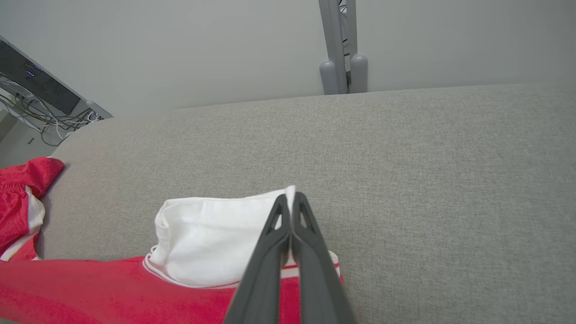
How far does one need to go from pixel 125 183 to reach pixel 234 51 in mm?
405

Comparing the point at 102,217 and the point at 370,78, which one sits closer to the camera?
the point at 102,217

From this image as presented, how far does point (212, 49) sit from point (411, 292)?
2.069 feet

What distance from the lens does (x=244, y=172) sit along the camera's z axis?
0.914 feet

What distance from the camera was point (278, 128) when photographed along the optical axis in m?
0.311

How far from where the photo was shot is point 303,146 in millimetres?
278

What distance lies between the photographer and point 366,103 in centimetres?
30.0

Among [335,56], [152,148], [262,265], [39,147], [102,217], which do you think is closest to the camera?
[262,265]

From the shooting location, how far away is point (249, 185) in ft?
0.867

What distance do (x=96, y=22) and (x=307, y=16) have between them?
0.554 m

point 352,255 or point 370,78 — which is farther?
point 370,78

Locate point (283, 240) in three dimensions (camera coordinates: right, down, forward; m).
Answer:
(-0.002, 0.027, 0.076)

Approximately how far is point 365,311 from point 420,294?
0.044m

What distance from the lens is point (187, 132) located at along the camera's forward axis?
363 millimetres

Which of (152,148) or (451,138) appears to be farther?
(152,148)

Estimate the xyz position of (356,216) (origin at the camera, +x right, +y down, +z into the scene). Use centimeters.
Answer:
(6.4, 5.3, 21.2)

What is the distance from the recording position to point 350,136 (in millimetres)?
271

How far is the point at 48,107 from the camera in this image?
118.5 cm

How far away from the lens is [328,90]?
60.5 cm

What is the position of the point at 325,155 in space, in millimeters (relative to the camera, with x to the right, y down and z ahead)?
(43, -7, 262)

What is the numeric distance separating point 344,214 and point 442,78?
1.696 feet

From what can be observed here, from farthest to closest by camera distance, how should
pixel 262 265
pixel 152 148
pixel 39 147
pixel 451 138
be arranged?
pixel 39 147 → pixel 152 148 → pixel 451 138 → pixel 262 265

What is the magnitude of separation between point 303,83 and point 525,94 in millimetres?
458
